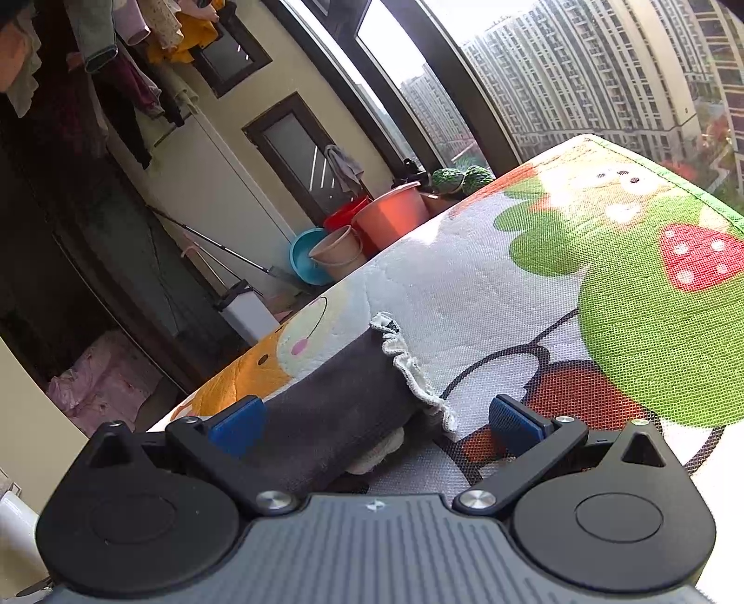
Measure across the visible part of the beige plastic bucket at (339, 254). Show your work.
Physical size ≈ 24.0 cm
Opposite edges: (321, 265), (359, 240)
Apparent size = √((359 - 321)² + (265 - 240)²) = 45 px
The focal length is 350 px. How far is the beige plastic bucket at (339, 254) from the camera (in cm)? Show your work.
Depth = focal length · physical size / apparent size = 350 · 24.0 / 45 = 186.7 cm
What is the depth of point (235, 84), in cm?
172.0
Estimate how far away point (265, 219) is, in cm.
207.7
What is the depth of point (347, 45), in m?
1.22
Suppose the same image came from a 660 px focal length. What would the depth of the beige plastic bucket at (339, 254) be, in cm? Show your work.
Depth = focal length · physical size / apparent size = 660 · 24.0 / 45 = 352.0 cm
